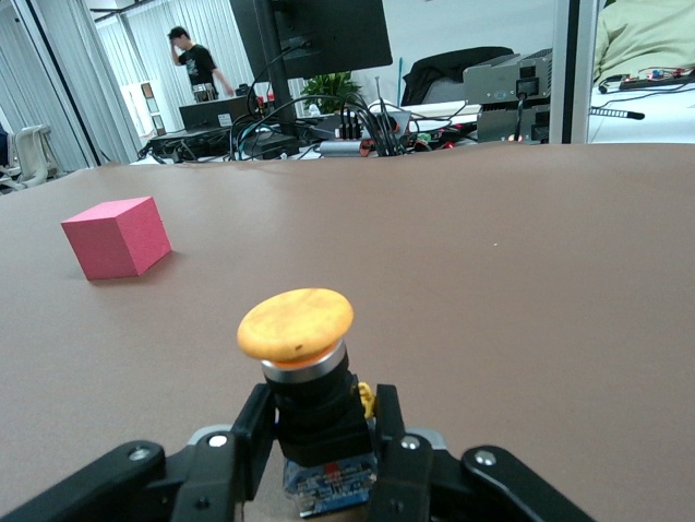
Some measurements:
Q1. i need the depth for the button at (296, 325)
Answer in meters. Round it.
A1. 0.13 m

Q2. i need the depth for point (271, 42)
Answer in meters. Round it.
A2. 0.96 m

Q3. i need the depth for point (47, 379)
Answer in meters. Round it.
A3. 0.26 m

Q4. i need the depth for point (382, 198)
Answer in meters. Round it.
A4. 0.49 m

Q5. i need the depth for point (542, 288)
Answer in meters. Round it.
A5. 0.26 m

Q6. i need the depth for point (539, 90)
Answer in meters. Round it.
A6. 0.60 m

